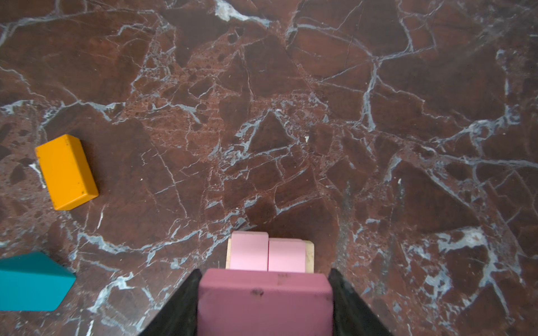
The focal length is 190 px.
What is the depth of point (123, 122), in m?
0.191
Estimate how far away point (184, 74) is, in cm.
20.2
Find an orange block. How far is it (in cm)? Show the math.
Pixel: (66, 170)
Edges: (54, 139), (78, 205)
Apparent span = √((78 - 54)² + (205 - 139)²) = 70 px
Actual span ≈ 6.1 cm
Depth = focal length · actual span / apparent span = 190 · 6.1 / 70 = 16.6 cm
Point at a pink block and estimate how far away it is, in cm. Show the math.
Pixel: (249, 302)
Edges: (198, 302), (332, 302)
Apparent span = 332 - 198 = 134 px
Actual span ≈ 5.9 cm
Depth = focal length · actual span / apparent span = 190 · 5.9 / 134 = 8.4 cm
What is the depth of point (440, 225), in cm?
18.9
